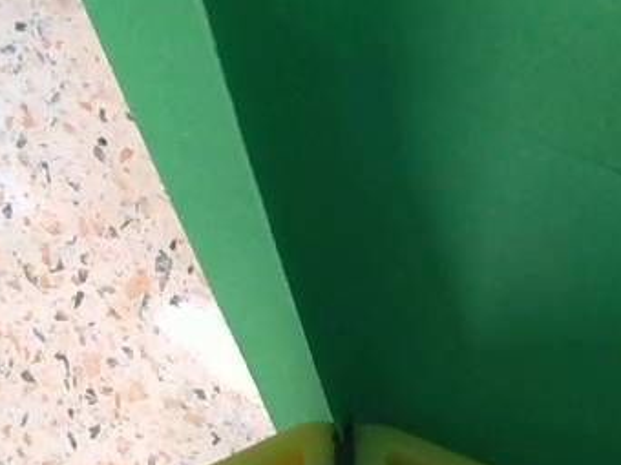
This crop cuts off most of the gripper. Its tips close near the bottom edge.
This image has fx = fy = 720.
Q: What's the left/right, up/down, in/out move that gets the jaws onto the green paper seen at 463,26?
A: right by 1.4 centimetres, up by 5.2 centimetres, forward by 2.0 centimetres
